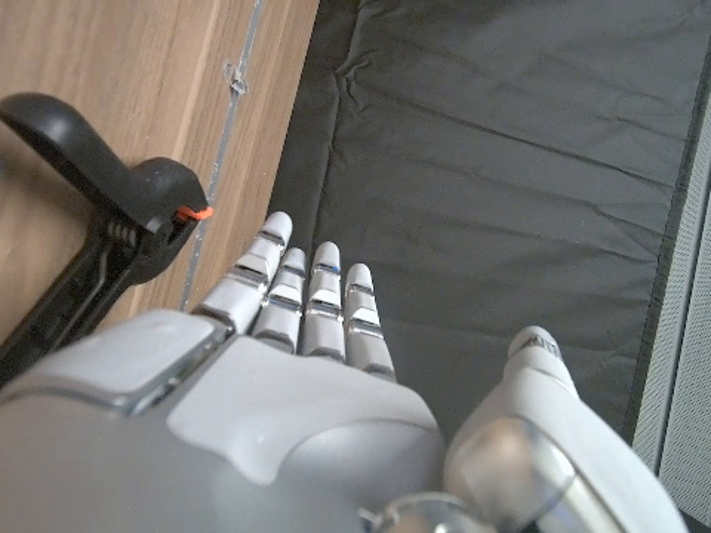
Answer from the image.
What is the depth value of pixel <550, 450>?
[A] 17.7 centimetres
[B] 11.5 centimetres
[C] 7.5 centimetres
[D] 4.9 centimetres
[D]
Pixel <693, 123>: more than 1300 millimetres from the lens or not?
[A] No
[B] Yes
[A]
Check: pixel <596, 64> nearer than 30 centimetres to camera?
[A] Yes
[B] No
[B]
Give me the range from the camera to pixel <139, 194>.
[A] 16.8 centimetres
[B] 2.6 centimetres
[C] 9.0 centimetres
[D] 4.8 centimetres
[A]
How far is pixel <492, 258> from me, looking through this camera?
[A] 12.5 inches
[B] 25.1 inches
[B]
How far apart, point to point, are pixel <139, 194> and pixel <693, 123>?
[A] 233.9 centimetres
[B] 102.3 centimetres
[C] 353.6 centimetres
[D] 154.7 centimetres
[B]
